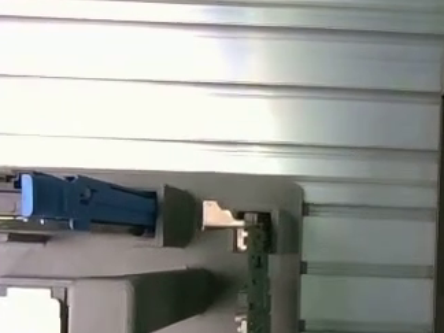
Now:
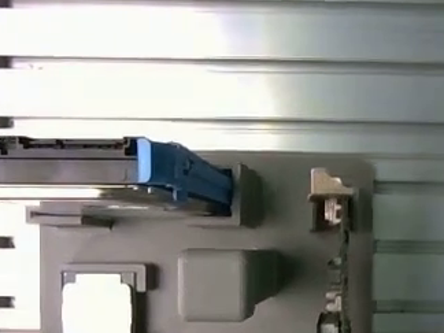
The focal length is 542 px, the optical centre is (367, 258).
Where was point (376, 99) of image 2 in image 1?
[307, 123]
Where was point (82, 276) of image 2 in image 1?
[14, 289]
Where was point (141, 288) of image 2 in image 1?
[71, 303]
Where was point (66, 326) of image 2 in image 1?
out of view
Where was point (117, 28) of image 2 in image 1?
[57, 48]
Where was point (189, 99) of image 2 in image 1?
[126, 119]
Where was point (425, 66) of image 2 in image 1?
[356, 92]
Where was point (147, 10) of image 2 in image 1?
[87, 31]
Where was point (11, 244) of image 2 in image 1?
out of view
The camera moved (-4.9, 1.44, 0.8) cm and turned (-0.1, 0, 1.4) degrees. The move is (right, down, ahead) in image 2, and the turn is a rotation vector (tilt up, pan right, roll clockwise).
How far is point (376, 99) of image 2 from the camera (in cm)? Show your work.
Same point in image 1: (307, 123)
Lens distortion: small
Without the rotation = (307, 123) rotated by (0.1, 0, -1.4) degrees = (304, 124)
Shift in x = 304 - 376 = -72 px
Pixels from centre = 304 - 367 = -63 px
Depth = (focal length * move right - pixels from centre * move ahead) / shift = (542 * (-4.9) - (-63) * 0.8) / (-72) = (-2655.8 - (-50.4)) / (-72) = -2605.4 / (-72) = 36.2 cm
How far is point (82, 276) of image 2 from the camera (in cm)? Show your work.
Same point in image 1: (14, 289)
Lens distortion: too large to triangulate
Estimated depth ~ 34.0 cm
